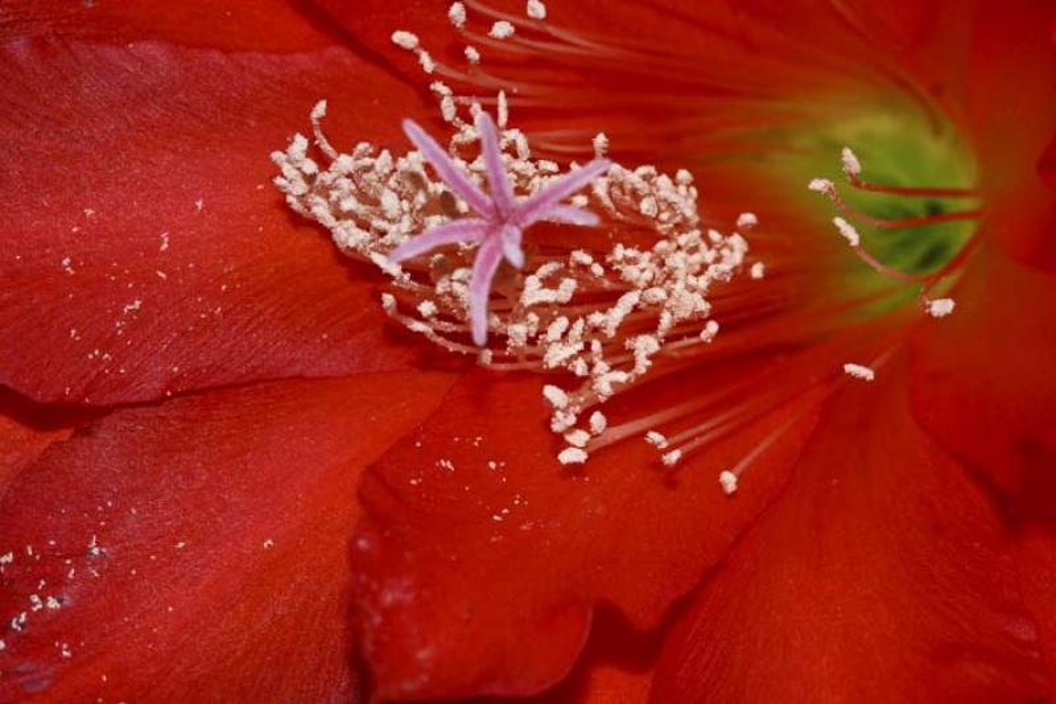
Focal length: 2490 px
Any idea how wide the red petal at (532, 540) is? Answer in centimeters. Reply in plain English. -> The width across the red petal at (532, 540) works out to 2.2 cm.
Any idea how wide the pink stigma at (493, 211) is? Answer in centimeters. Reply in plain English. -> The width across the pink stigma at (493, 211) works out to 1.7 cm.
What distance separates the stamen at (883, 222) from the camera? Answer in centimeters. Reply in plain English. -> The range from the camera to the stamen at (883, 222) is 19.8 cm.
